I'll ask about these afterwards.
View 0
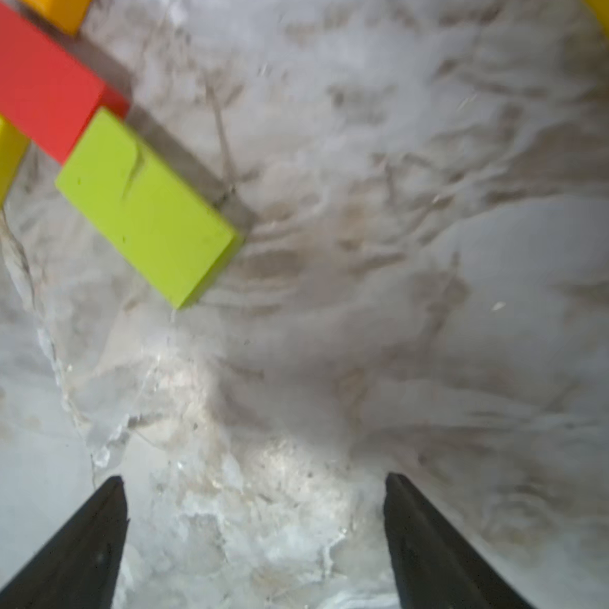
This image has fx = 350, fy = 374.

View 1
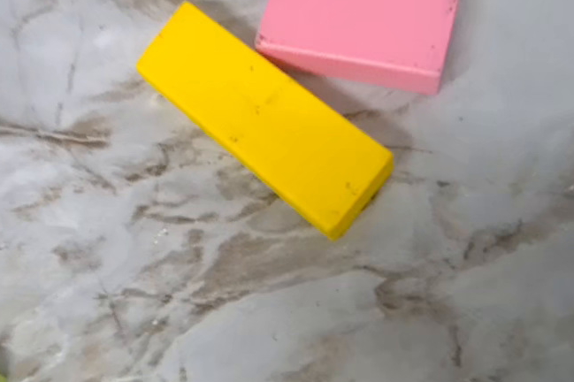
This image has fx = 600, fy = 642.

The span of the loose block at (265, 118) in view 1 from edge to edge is 0.030 m.
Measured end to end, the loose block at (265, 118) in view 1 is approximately 0.091 m.
